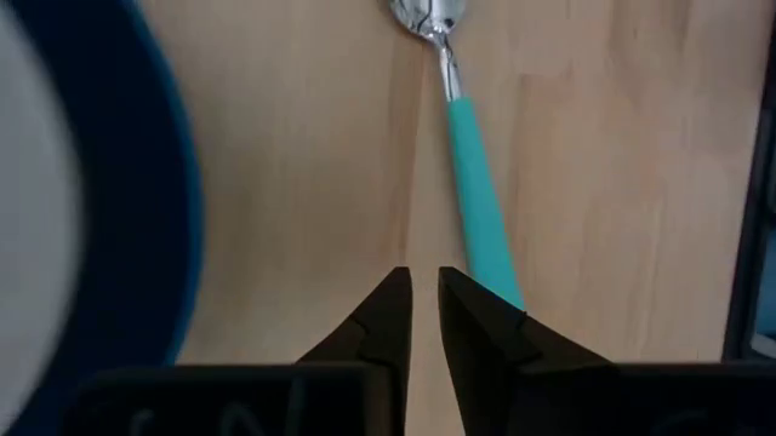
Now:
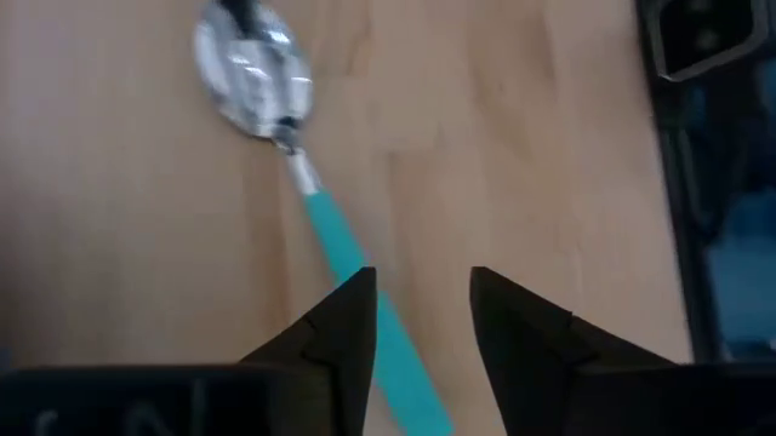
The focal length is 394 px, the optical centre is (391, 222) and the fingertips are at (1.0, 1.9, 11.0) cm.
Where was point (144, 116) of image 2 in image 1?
out of view
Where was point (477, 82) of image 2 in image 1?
[615, 23]
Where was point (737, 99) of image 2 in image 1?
out of view
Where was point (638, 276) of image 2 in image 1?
[705, 241]
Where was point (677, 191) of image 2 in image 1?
[764, 169]
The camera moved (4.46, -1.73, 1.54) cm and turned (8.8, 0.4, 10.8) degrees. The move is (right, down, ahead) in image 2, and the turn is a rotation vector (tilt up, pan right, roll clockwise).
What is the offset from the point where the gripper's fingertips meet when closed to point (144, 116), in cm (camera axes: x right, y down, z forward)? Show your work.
Same point in image 1: out of view, so can't triangulate
Depth by eye ≈ 13.4 cm
Right of the camera = (x - centre x) · depth / focal length = (144 - 391) · 13.4 / 394 = -8.4 cm
Down from the camera = (y - centre y) · depth / focal length = (116 - 222) · 13.4 / 394 = -3.6 cm
Offset = (right, down, depth) - fingertips = (-8.4, -3.6, 13.4) - (1.0, 1.9, 11.0) = (-9.4, -5.5, 2.4) cm
Between the fingers? no
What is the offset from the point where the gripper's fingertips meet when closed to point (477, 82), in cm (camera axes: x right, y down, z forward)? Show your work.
Same point in image 1: (615, 23)
Lens distortion: small
With the camera's turn undone = (615, 23) rotated by (-8.8, -0.4, -10.8) degrees = (563, 60)
Disparity in x = 563 - 477 = 86 px
Pixels from centre = 563 - 391 = 172 px
Depth = (focal length · move right - pixels from centre · move ahead) / disparity = (394 · 4.46 - 172 · 1.54) / 86 = (1757.24 - 264.88) / 86 = 1492.36 / 86 = 17.4 cm
Right of the camera = (x - centre x) · depth / focal length = (477 - 391) · 17.4 / 394 = 3.8 cm
Down from the camera = (y - centre y) · depth / focal length = (82 - 222) · 17.4 / 394 = -6.2 cm
Offset = (right, down, depth) - fingertips = (3.8, -6.2, 17.4) - (1.0, 1.9, 11.0) = (2.8, -8.1, 6.4) cm
Between the fingers? no
